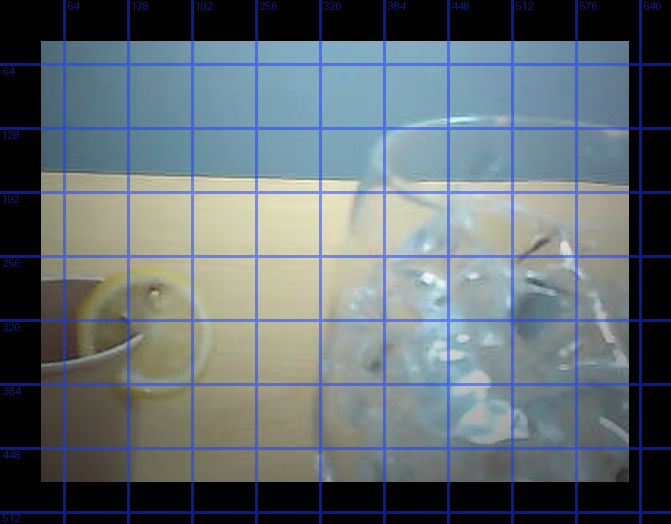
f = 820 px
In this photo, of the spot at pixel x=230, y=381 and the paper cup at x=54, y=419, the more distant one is the spot at pixel x=230, y=381.
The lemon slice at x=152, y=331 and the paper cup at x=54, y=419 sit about 4.7 centimetres from each other.
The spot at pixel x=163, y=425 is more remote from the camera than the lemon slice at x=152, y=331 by 10.4 centimetres.
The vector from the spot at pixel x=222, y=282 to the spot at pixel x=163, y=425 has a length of 17.5 centimetres.
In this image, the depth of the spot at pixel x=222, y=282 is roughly 56.1 centimetres.
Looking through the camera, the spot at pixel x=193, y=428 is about 39.9 centimetres away.
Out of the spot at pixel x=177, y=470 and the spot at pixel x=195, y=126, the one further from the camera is the spot at pixel x=195, y=126.
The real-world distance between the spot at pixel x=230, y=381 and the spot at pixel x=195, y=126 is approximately 36.9 centimetres.
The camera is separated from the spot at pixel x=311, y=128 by 76.4 centimetres.
